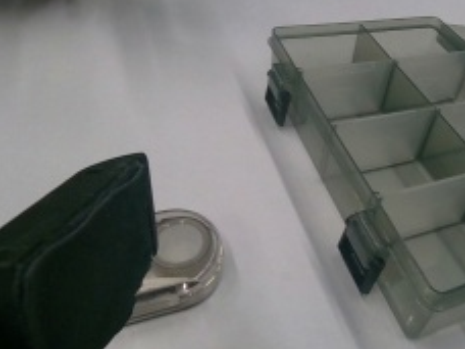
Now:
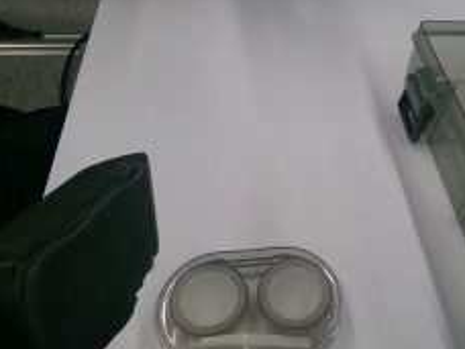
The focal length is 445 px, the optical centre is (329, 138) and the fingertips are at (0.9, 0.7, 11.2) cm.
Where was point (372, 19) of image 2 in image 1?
[240, 36]
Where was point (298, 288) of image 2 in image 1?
[183, 240]
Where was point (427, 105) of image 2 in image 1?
[283, 90]
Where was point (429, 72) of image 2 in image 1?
[282, 66]
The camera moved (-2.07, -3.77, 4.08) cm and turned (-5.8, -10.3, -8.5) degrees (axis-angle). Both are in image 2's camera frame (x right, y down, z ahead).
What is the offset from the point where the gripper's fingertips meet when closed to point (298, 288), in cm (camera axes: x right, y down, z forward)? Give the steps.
In image 1: (183, 240)
Lens distortion: small
Without the rotation = (183, 240) rotated by (5.8, 10.3, 8.5) degrees = (260, 175)
Disparity in y = 175 − 288 = -113 px
Pixels from centre = 175 − 138 = 37 px
Depth = (focal length × move down − pixels from centre × move ahead) / disparity = (445 × (-3.77) − 37 × 4.08) / (-113) = (-1677.65 − 150.96) / (-113) = -1828.61 / (-113) = 16.2 cm
Right of the camera = (x − centre x) × depth / focal length = (298 − 329) × 16.2 / 445 = -1.1 cm
Down from the camera = (y − centre y) × depth / focal length = (288 − 138) × 16.2 / 445 = 5.5 cm
Offset = (right, down, depth) − fingertips = (-1.1, 5.5, 16.2) − (0.9, 0.7, 11.2) = (-2.0, 4.8, 5.0) cm
Would the fingertips close on that exact spot? no
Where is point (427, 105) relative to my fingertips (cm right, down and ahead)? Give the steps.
In image 1: (283, 90)
Lens distortion: small
Without the rotation = (283, 90) rotated by (5.8, 10.3, 8.5) degrees = (374, 43)
Disparity in y = 43 − 105 = -62 px
Pixels from centre = 43 − 138 = -95 px
Depth = (focal length × move down − pixels from centre × move ahead) / disparity = (445 × (-3.77) − (-95) × 4.08) / (-62) = (-1677.65 − (-387.6)) / (-62) = -1290.05 / (-62) = 20.8 cm
Right of the camera = (x − centre x) × depth / focal length = (427 − 329) × 20.8 / 445 = 4.6 cm
Down from the camera = (y − centre y) × depth / focal length = (105 − 138) × 20.8 / 445 = -1.5 cm
Offset = (right, down, depth) − fingertips = (4.6, -1.5, 20.8) − (0.9, 0.7, 11.2) = (3.7, -2.2, 9.6) cm
Would the fingertips close on that exact spot? no
